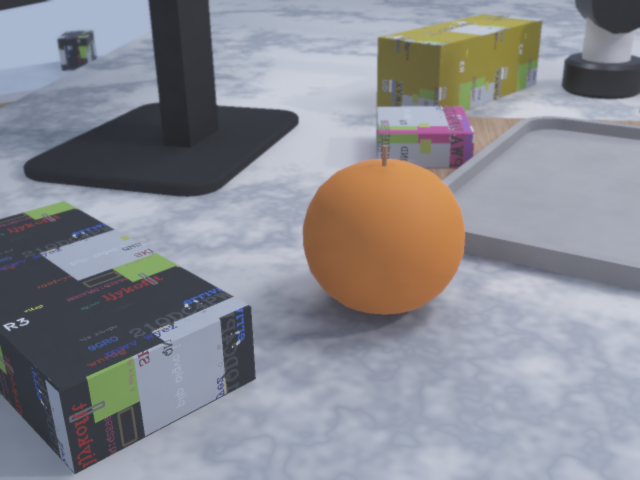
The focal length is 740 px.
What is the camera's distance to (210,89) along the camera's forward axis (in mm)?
640

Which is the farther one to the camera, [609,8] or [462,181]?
[609,8]

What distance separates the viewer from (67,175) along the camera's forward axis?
0.56 metres

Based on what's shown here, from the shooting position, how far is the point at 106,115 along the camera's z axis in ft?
2.48

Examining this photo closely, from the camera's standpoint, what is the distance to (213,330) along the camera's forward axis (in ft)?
1.00

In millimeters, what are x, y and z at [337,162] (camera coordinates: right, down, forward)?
(14, -63, 607)

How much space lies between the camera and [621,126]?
63.7 centimetres

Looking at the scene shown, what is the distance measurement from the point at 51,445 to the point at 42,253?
11.1 centimetres

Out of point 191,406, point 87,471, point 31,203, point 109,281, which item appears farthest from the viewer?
point 31,203

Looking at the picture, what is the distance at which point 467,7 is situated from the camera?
144.3 cm

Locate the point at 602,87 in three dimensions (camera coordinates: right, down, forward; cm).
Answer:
(29.3, -15.8, 77.1)

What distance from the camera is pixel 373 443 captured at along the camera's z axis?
0.29 m

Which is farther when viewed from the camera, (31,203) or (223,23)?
(223,23)

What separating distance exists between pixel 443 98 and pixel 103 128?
1.039 feet

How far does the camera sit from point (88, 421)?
0.28 metres

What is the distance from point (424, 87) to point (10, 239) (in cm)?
43.8

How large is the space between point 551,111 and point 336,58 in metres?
0.36

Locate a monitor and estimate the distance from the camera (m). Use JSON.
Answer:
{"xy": [187, 121], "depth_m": 0.608}
